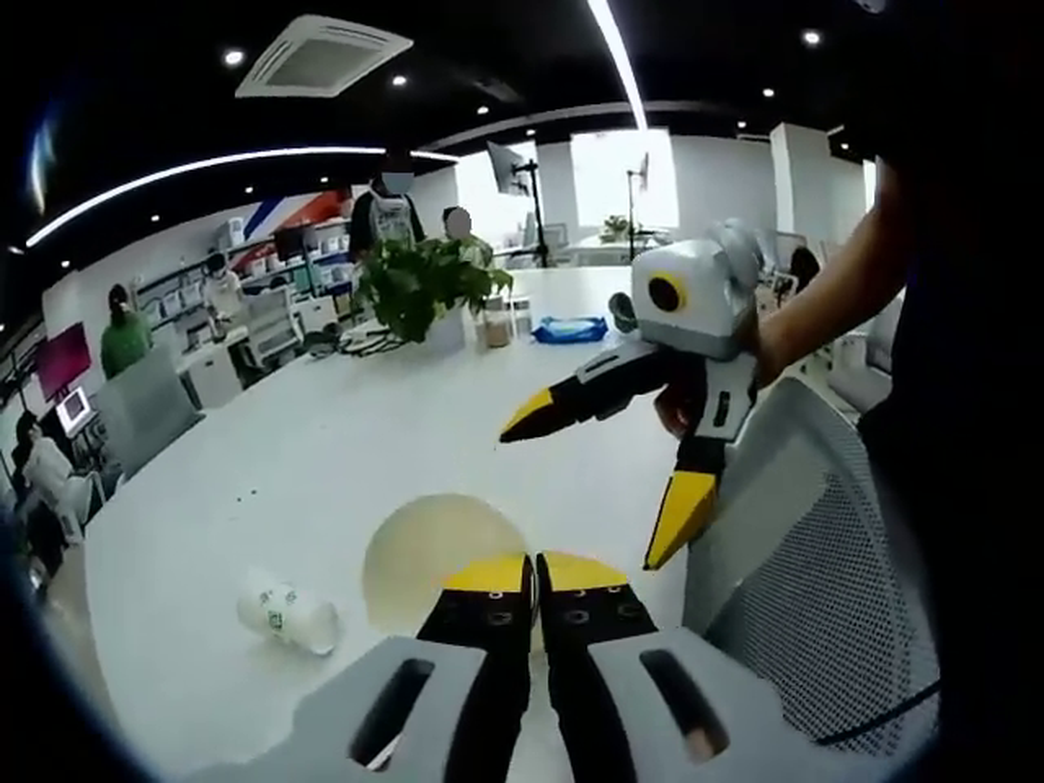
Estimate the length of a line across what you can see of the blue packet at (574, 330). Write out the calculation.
Real span ≈ 16.9 cm
Endpoints: (535, 330), (607, 330)
Span in the image = 607 - 535 = 72 px
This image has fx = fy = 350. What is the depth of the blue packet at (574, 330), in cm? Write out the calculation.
Distance = focal length × real span / span in the image = 350 × 16.9 / 72 = 82.2 cm
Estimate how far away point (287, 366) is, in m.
0.969
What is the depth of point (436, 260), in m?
0.707
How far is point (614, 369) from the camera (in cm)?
23.3
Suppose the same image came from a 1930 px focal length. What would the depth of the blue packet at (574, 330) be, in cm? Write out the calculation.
Distance = focal length × real span / span in the image = 1930 × 16.9 / 72 = 453.0 cm
